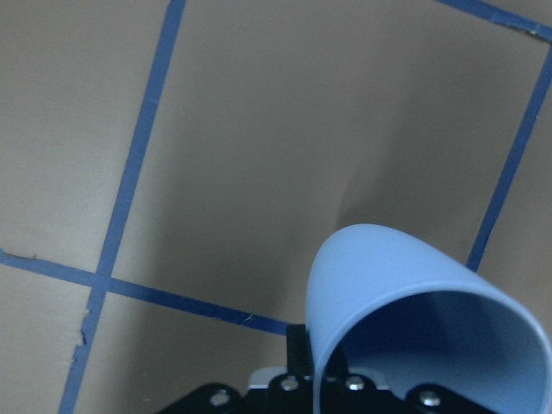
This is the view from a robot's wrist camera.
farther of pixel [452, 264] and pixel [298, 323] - pixel [298, 323]
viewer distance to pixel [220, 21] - 246 mm
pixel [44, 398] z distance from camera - 273 mm
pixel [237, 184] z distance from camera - 262 mm
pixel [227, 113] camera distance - 254 mm
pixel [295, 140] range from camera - 260 mm
